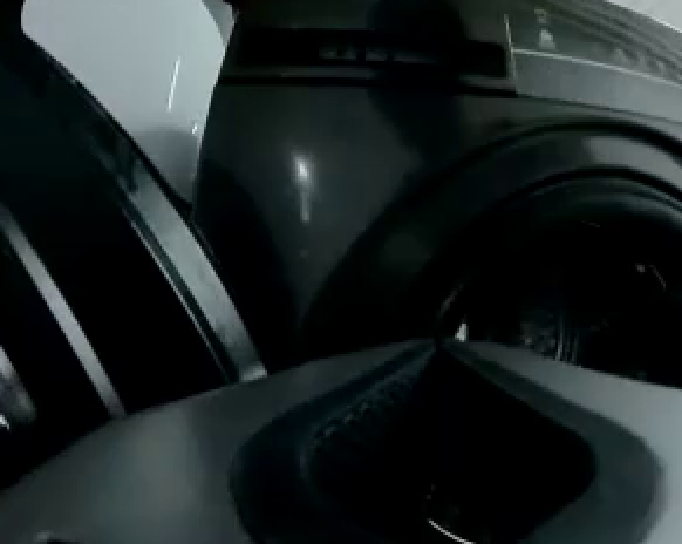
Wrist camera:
[request] Is distance camera to the dark washing machine at (469, 113) smaller than 330mm?
[a] No [b] Yes
[reply] b
[request] Distance of the dark washing machine at (469, 113) relative to pixel (148, 200)?
[a] 46mm [b] 363mm [c] 92mm [d] 183mm
[reply] d
[request] What's the z-distance of pixel (516, 130) from the camera?
[a] 133mm [b] 90mm [c] 196mm [d] 61mm
[reply] c
[request] How far does the camera sit from pixel (167, 230)?
[a] 138mm [b] 206mm
[reply] a
